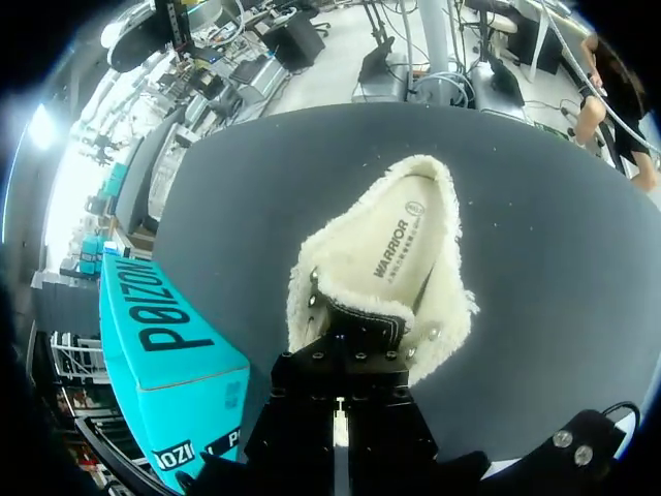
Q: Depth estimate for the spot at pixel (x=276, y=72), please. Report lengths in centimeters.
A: 124.9 centimeters or so.
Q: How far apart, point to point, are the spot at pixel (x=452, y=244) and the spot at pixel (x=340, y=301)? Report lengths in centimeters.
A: Around 7.5 centimeters, point to point.
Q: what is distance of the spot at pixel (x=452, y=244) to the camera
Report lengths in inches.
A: Roughly 4.6 inches from the viewpoint.
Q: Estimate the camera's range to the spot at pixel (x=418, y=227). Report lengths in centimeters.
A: Approximately 14.2 centimeters.
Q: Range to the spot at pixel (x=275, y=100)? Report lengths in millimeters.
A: The depth is 1369 millimeters.
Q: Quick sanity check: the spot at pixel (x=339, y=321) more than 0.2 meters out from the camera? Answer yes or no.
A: no
